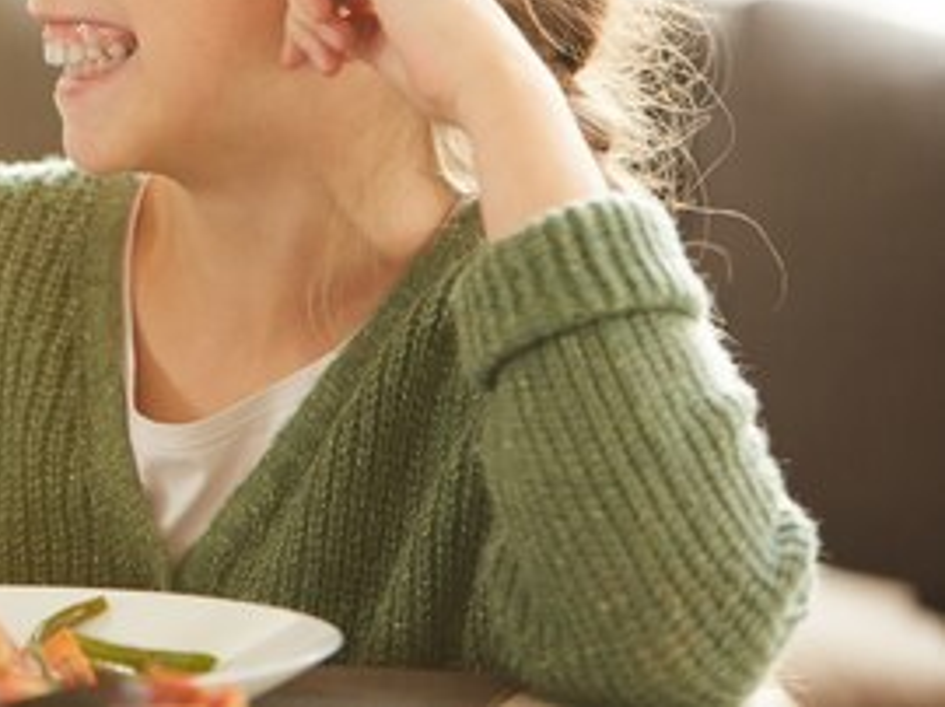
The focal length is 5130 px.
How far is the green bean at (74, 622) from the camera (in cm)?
185.3
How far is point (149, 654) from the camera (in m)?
1.778
